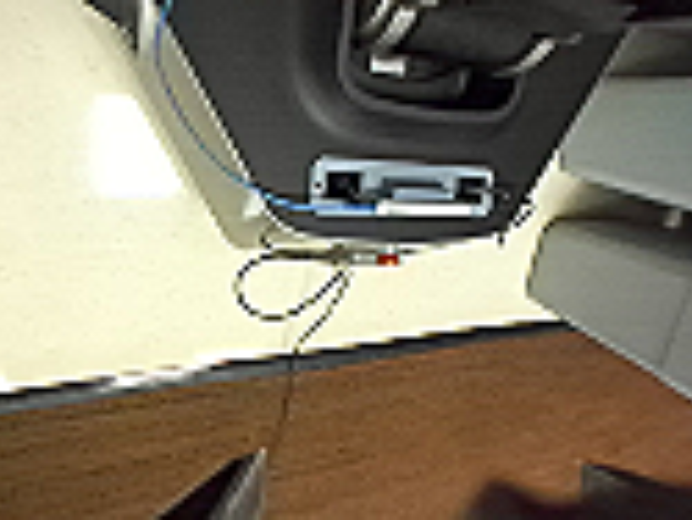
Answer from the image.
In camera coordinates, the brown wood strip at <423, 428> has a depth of 1174 mm.
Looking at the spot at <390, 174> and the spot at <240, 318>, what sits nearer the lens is the spot at <390, 174>.
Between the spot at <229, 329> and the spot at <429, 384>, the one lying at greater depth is the spot at <429, 384>.
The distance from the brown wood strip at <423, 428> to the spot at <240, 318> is 546 mm.
